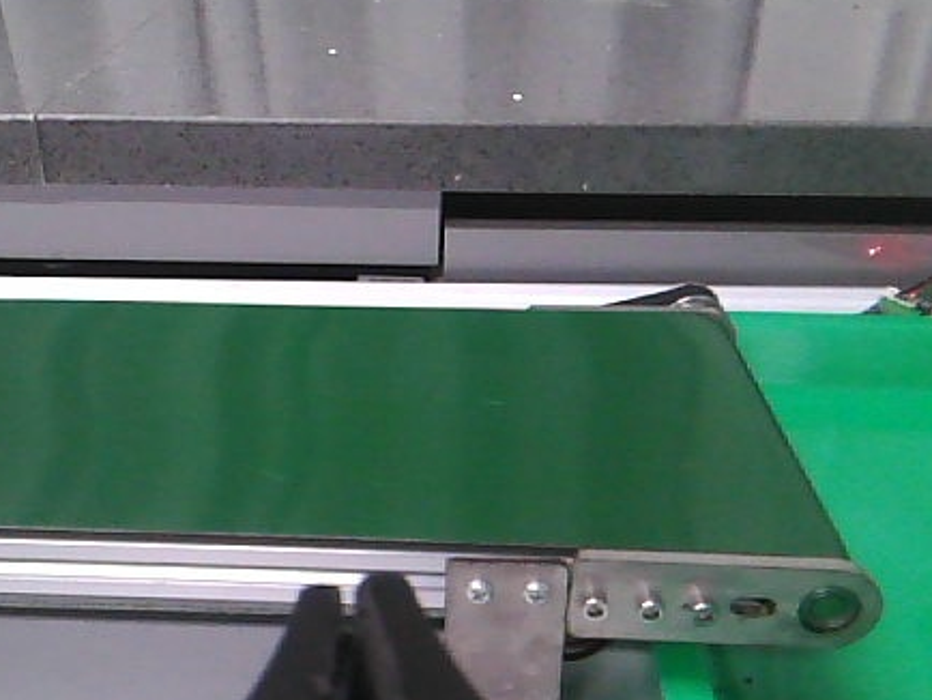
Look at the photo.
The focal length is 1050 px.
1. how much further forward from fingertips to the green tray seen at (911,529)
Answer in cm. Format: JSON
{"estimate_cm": 26.5}
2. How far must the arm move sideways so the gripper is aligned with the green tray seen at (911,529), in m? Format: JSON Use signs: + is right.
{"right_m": 0.212}
